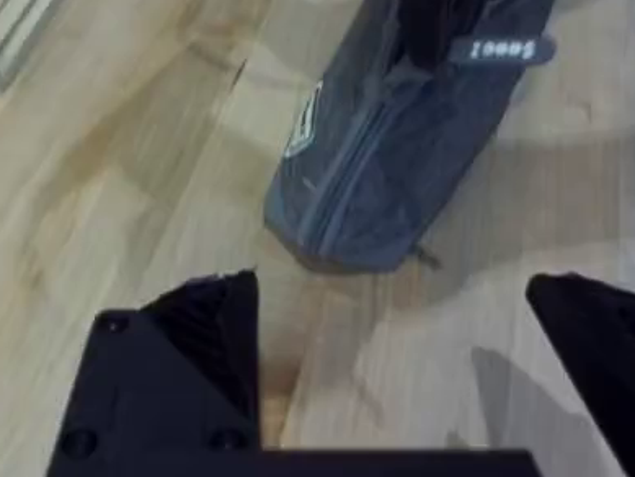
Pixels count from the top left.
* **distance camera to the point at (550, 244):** 31.4 centimeters
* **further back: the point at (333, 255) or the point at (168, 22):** the point at (168, 22)
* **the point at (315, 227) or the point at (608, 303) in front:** the point at (608, 303)
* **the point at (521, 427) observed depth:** 26.5 centimeters
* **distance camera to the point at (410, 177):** 27.5 centimeters
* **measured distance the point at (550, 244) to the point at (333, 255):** 11.5 centimeters
